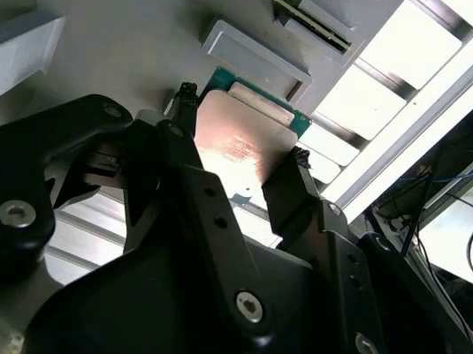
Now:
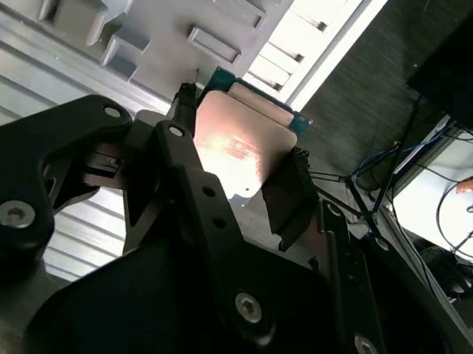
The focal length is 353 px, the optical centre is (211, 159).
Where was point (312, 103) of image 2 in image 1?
hidden
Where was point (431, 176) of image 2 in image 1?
[463, 207]
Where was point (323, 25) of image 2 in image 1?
[408, 89]
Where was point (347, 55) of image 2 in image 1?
hidden
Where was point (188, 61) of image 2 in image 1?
hidden
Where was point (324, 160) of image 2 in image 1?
hidden
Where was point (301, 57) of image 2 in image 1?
[362, 141]
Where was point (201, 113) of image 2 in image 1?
moved
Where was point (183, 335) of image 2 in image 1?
on the gripper
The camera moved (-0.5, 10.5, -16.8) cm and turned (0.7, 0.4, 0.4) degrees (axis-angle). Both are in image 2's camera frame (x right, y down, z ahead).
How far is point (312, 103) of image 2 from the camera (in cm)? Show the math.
Same point in image 1: hidden, so can't triangulate
Estimated depth ~ 133.0 cm
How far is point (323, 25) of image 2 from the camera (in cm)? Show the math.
Same point in image 1: (408, 89)
Lens distortion: small
With the camera's turn undone = (408, 89) rotated by (-0.7, -0.4, -0.4) degrees = (404, 92)
Parallax in x = 404 - 323 = 81 px
Pixels from centre = 404 - 211 = 193 px
Depth = (focal length * move right - pixels from centre * move ahead) / parallax = (353 * (-0.5) - 193 * (-16.8)) / 81 = (-176.5 - (-3242.4)) / 81 = 3065.9 / 81 = 37.9 cm
